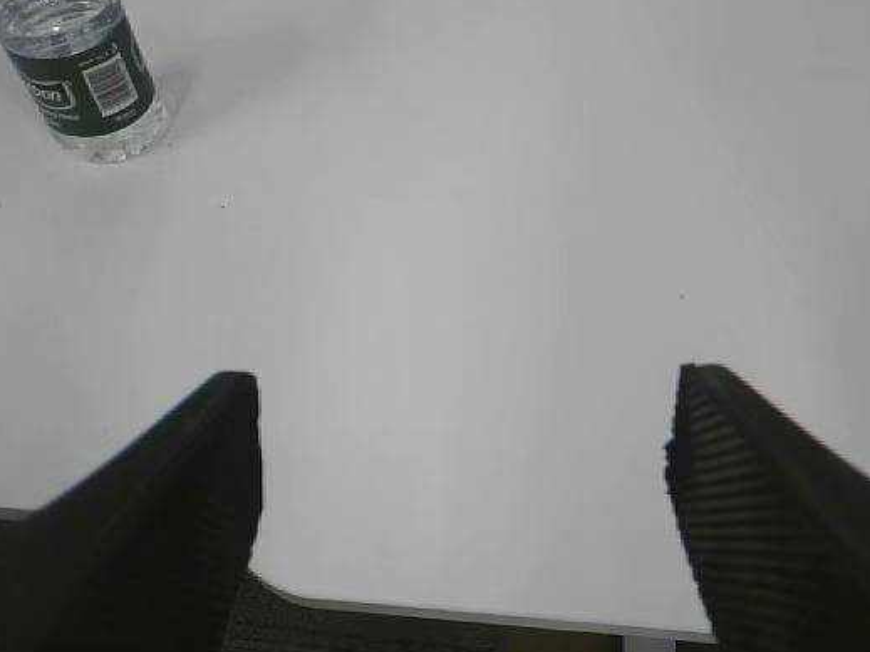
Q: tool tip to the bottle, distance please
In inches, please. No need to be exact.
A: 13 in.
